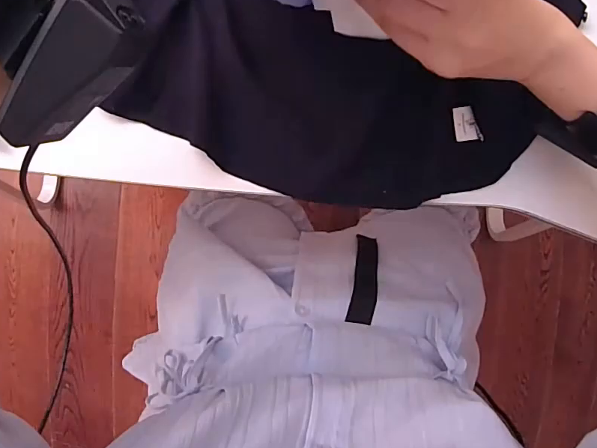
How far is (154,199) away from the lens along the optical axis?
106.4 cm

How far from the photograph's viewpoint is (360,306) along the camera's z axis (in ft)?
1.381

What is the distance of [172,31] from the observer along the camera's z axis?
0.310m

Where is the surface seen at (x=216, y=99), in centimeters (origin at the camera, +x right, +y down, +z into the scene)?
(-5.6, -8.5, 30.5)

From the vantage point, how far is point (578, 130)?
0.252m

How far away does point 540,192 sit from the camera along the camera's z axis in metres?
0.327

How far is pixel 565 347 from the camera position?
1112mm

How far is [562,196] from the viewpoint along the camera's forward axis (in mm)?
329

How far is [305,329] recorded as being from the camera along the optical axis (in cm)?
38.0

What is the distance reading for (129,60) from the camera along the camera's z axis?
132 millimetres
